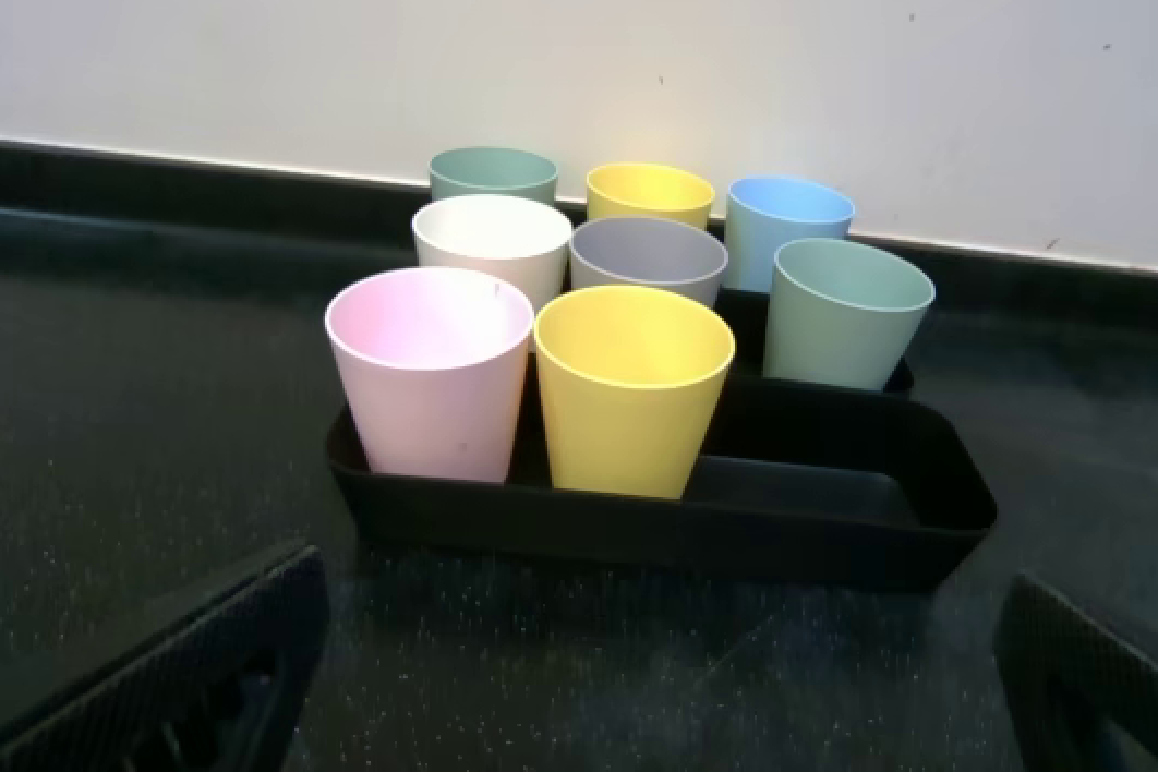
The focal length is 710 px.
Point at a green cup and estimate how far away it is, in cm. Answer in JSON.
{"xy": [866, 284], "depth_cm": 36.1}
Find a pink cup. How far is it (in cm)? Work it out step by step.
Position in the image: (426, 323)
Endpoints: (415, 473), (434, 266)
Span in the image = √((434 - 415)² + (473 - 266)²) = 208 px
Physical span ≈ 8.3 cm
Depth = focal length × physical span / span in the image = 710 × 8.3 / 208 = 28.3 cm
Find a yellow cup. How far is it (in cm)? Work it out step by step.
Position in the image: (633, 343)
Endpoints: (621, 494), (639, 287)
Span in the image = √((639 - 621)² + (494 - 287)²) = 208 px
Physical span ≈ 8.3 cm
Depth = focal length × physical span / span in the image = 710 × 8.3 / 208 = 28.3 cm
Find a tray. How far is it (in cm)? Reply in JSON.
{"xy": [838, 496], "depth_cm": 33.6}
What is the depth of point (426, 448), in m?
0.26
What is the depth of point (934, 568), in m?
0.28
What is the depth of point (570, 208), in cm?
47.4
